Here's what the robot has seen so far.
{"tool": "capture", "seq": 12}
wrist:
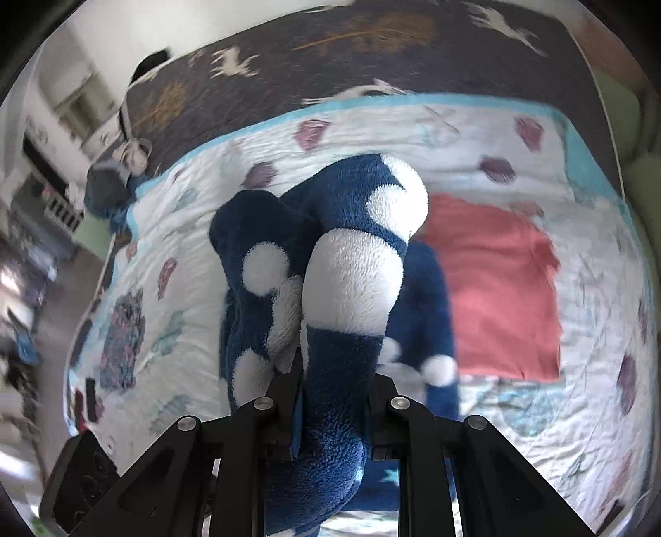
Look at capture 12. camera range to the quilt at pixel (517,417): 0.190 metres.
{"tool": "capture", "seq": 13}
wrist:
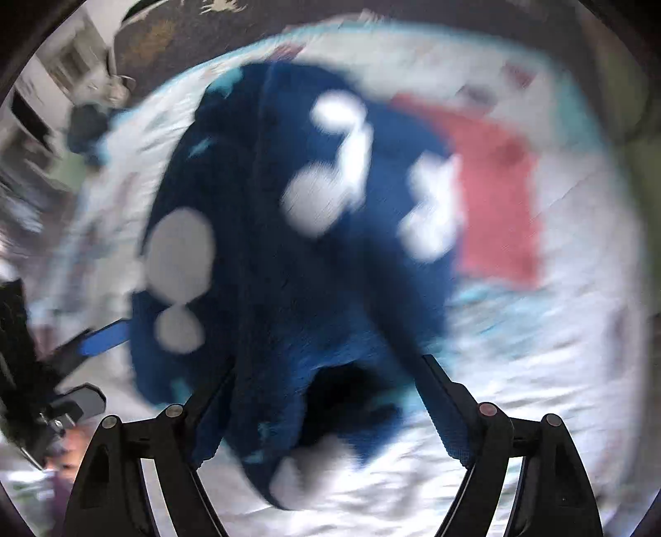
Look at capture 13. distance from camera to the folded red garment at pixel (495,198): 0.185 metres.
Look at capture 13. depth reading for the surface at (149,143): 0.470 metres.
